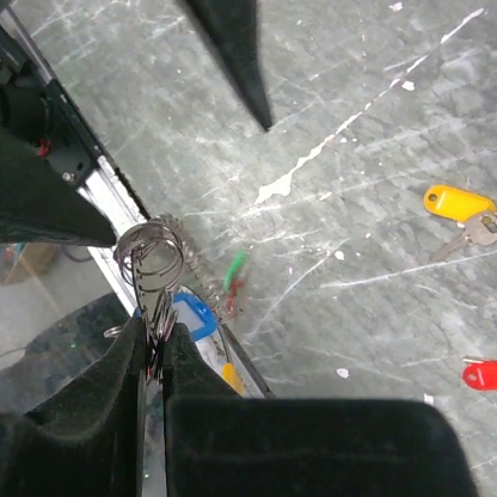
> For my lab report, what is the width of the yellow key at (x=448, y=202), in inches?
I'd estimate 0.9 inches.
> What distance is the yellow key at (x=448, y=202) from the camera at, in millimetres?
Estimated at 354 millimetres.
